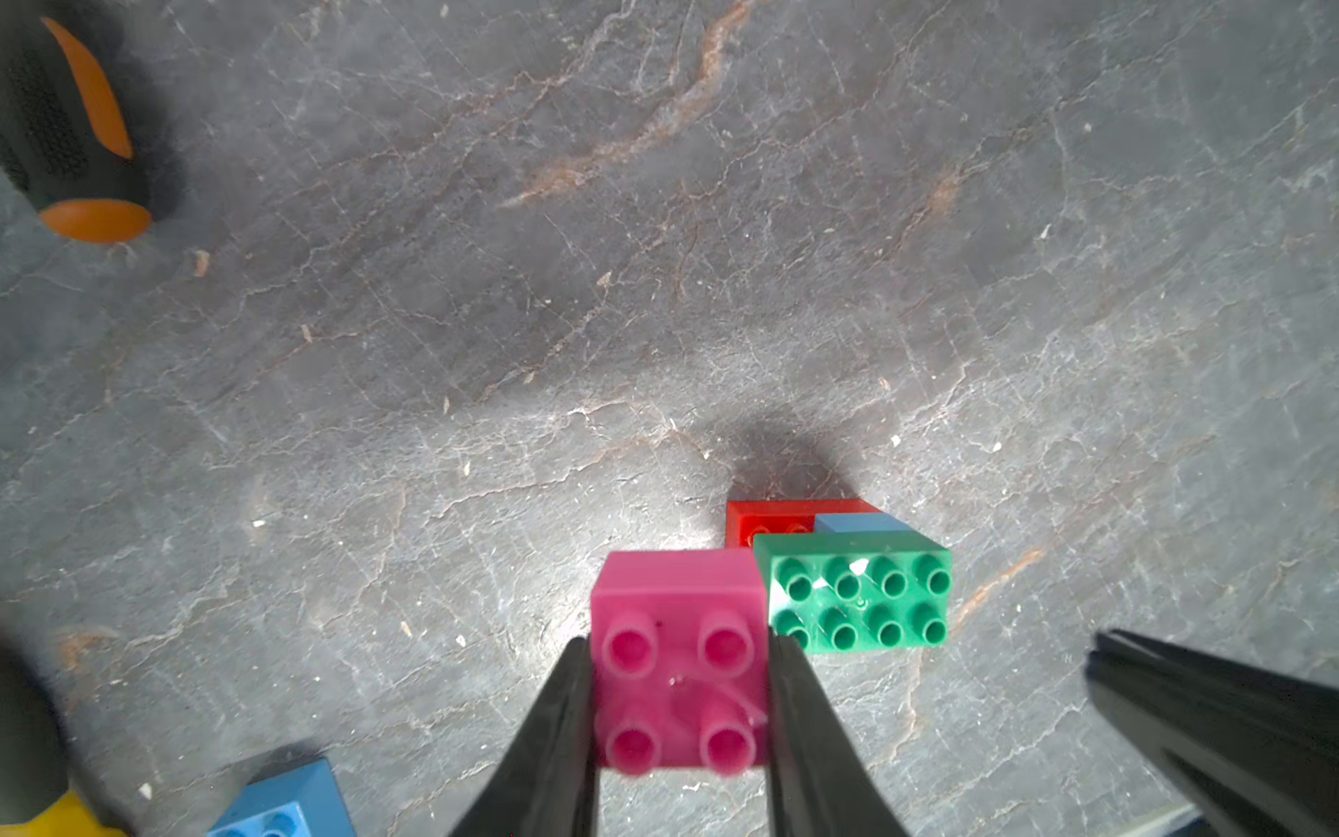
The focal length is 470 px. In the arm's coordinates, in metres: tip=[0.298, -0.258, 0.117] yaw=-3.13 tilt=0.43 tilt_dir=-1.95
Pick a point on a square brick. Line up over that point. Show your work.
Square brick: pixel (681, 602)
Going straight down, the gripper lands at: (675, 672)
Offset right in the picture ≈ -0.001 m
Offset up in the picture ≈ 0.019 m
Picture right, in the arm's axes = (cos(yaw), sin(yaw)) = (cos(-3.13), sin(-3.13)) = (-1.000, -0.012)
Picture up, in the arm's axes = (-sin(yaw), cos(yaw)) = (0.012, -1.000)
Move = offset right × picture right + offset up × picture up = -0.001 × (-1.000, -0.012) + 0.019 × (0.012, -1.000) = (0.001, -0.019) m
Target = tip + move = (0.298, -0.258) + (0.001, -0.019) = (0.299, -0.277) m
Length of the move = √(0.001² + (-0.019)²) = 0.019 m
Lined up already (within 0.02 m)? 0.019 < 0.02, so yes
